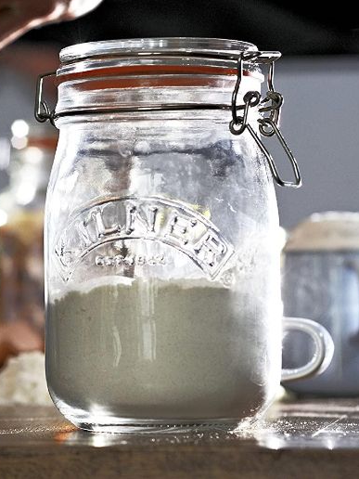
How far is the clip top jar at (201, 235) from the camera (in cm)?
77.1
